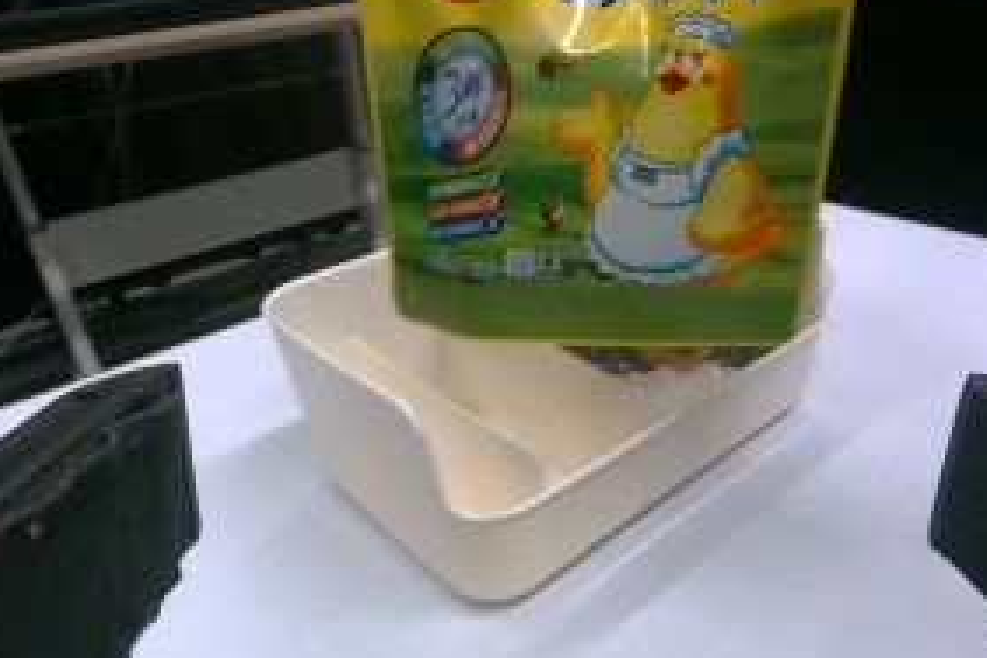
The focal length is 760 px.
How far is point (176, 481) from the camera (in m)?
0.08
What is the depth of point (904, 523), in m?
0.30
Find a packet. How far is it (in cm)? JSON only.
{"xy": [603, 82], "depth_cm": 23.6}
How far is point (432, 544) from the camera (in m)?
0.28
